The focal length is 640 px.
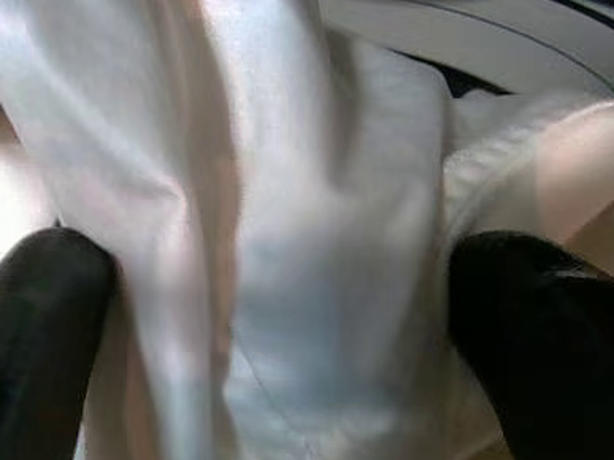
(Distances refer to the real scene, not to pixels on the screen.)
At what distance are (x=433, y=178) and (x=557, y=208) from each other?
0.99 inches

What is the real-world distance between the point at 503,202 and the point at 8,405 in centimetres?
8.5

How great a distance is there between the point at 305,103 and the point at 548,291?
42mm

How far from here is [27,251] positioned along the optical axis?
3.35 inches

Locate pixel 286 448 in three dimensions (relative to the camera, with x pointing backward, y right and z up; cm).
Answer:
(-9.2, -0.3, -3.1)

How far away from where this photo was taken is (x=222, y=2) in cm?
10.0

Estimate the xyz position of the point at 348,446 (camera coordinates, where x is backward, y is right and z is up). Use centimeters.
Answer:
(-9.0, 0.5, -3.0)

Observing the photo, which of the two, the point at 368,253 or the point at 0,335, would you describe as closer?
the point at 0,335

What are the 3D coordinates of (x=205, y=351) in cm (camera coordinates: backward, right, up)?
(-8.6, -1.4, -1.7)

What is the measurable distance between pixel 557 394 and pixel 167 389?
4.9cm

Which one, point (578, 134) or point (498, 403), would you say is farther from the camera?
point (578, 134)

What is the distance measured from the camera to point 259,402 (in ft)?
0.294

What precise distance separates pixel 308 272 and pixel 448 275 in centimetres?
2.0

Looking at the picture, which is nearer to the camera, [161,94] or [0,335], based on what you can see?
[0,335]

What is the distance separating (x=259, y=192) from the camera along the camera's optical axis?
94 mm

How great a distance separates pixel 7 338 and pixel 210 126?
43 mm

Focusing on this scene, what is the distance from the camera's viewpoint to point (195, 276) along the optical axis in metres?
0.084

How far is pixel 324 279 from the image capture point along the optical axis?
9.1 centimetres

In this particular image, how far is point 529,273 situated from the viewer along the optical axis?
89 mm

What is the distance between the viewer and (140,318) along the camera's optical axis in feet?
0.278

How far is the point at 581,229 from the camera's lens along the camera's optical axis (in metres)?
0.117
